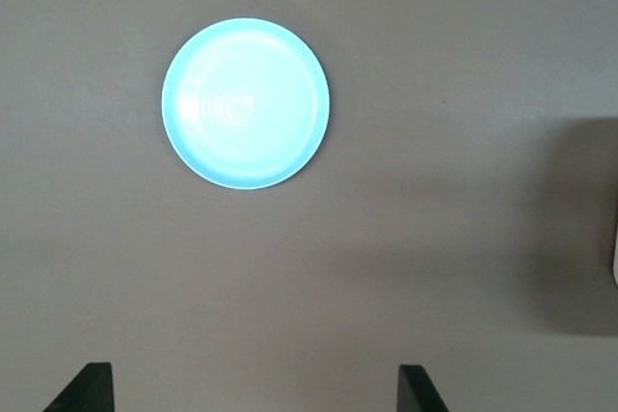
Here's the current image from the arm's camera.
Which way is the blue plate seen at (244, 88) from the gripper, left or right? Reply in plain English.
From the hand's current position, the blue plate is to the left.
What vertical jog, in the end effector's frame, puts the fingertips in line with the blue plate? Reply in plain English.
The up/down move of the end effector in its own frame that lines it up with the blue plate is 16.3 cm up.
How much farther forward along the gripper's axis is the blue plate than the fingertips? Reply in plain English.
Measured along the approach axis, the fingertips are short of the blue plate by 39.2 cm.
